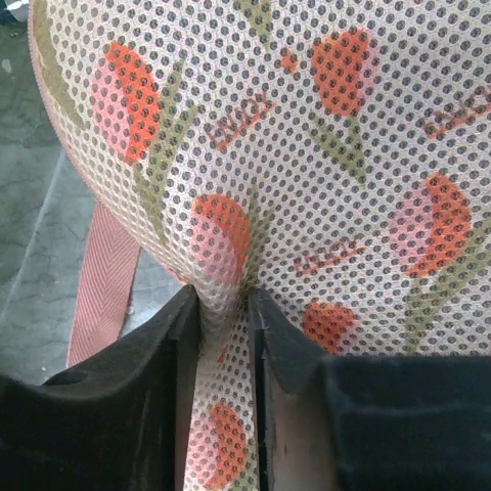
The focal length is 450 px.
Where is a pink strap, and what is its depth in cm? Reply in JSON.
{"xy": [110, 248], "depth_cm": 17.8}
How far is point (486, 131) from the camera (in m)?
0.11
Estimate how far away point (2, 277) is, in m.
0.19
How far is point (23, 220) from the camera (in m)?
0.18
